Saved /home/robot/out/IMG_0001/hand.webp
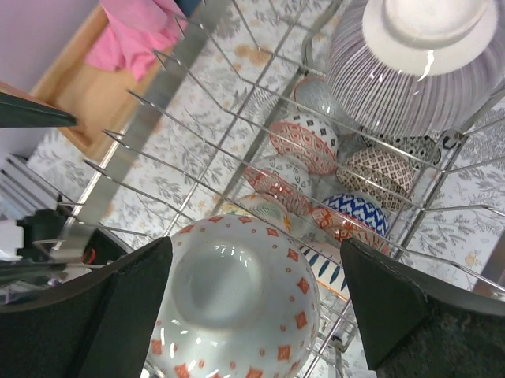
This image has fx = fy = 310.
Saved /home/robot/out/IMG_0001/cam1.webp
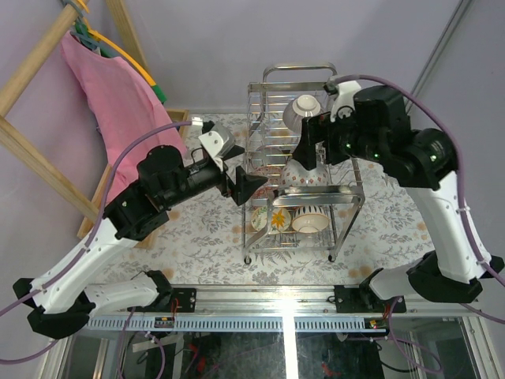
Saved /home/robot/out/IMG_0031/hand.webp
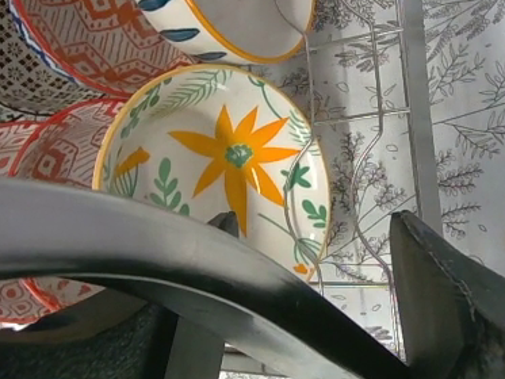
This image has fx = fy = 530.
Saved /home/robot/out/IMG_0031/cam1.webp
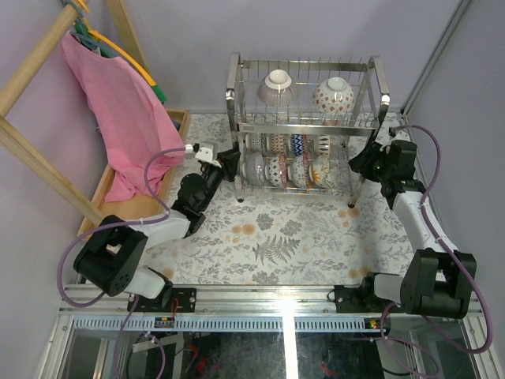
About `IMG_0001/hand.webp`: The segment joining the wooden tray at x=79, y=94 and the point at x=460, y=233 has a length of 32.2 inches.
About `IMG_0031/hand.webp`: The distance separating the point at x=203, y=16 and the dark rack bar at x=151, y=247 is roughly 6.9 inches.
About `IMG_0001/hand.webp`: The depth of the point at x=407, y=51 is 6.7 inches.
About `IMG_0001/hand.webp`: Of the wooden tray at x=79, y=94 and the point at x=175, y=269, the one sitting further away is the wooden tray at x=79, y=94.
